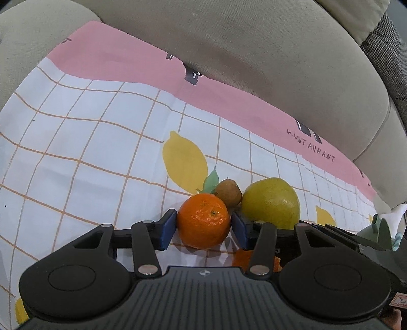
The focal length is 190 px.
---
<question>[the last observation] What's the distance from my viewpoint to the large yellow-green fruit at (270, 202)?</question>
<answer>roughly 15.1 centimetres</answer>
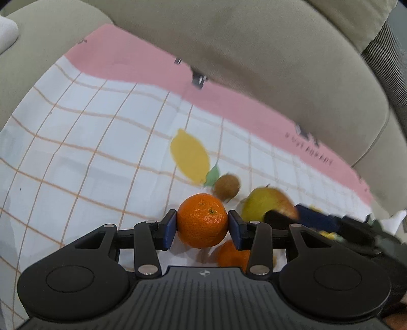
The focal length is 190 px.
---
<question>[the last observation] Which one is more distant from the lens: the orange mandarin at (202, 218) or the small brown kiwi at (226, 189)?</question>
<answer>the small brown kiwi</answer>
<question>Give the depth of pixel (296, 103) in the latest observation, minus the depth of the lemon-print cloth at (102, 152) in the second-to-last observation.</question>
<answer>21.1 centimetres</answer>
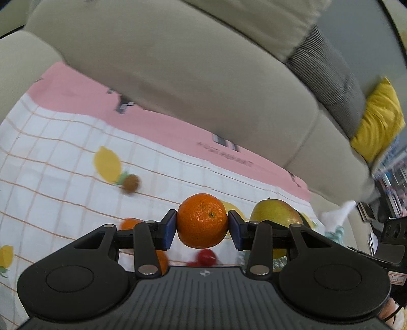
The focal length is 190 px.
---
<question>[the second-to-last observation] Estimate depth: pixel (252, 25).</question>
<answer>roughly 27.3 centimetres</answer>
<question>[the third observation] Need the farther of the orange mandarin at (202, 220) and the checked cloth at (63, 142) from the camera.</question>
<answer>the checked cloth</answer>
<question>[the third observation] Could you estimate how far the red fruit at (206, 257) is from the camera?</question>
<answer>roughly 25.5 centimetres</answer>
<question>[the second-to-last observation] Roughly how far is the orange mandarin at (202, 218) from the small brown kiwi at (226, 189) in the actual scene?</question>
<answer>roughly 7.2 centimetres</answer>
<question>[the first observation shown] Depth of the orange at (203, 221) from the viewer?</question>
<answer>roughly 12.7 centimetres</answer>
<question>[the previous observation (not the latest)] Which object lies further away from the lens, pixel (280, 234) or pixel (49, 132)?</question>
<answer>pixel (49, 132)</answer>
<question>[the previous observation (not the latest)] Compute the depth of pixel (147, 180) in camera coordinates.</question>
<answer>roughly 17.8 centimetres</answer>
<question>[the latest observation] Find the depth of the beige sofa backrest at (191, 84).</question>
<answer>roughly 42.4 centimetres</answer>
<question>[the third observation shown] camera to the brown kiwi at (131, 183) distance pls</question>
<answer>roughly 26.0 centimetres</answer>
